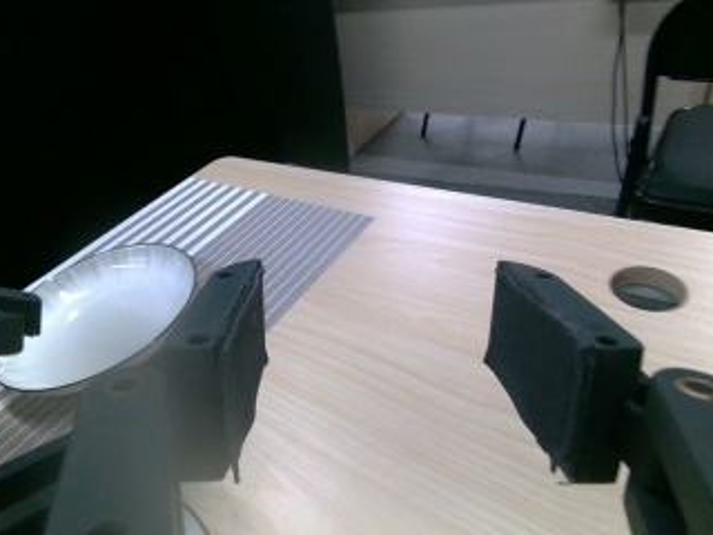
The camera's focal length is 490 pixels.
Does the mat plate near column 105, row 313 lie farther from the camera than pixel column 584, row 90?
no
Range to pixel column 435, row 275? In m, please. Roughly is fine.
Approximately 0.42 m.
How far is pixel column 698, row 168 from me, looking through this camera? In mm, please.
Maybe 855 mm.
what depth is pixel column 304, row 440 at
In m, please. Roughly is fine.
It's roughly 0.31 m from the lens.
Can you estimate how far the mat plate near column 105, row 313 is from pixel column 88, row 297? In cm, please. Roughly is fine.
Around 4 cm.
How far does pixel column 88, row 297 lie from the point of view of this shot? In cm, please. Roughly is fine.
I'd estimate 46 cm.
